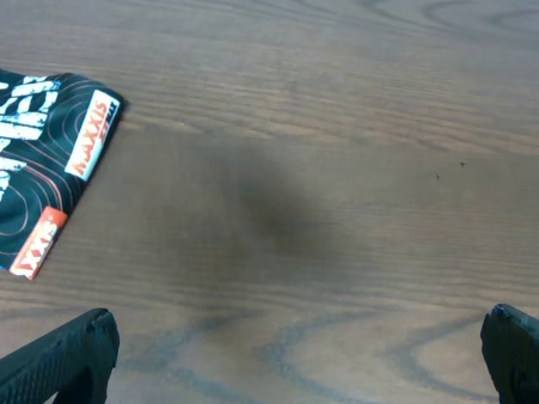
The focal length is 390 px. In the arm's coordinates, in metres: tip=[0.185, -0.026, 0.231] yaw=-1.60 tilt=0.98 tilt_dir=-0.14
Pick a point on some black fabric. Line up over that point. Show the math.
Black fabric: at (5, 157)
Spot straight below the gripper: (249, 381)
Offset right in the picture ≈ -0.221 m
Offset up in the picture ≈ 0.164 m
Picture right, in the arm's axes = (cos(yaw), sin(yaw)) = (cos(-1.60), sin(-1.60)) = (-0.029, -1.000)
Picture up, in the arm's axes = (-sin(yaw), cos(yaw)) = (1.000, -0.029)
Move = offset right × picture right + offset up × picture up = -0.221 × (-0.029, -1.000) + 0.164 × (1.000, -0.029) = (0.170, 0.216) m
Target = tip + move = (0.185, -0.026) + (0.170, 0.216) = (0.355, 0.190) m
Length of the move = √(0.170² + 0.216²) = 0.275 m
Lined up already (within 0.02 m)? 0.275 ≥ 0.02, so no
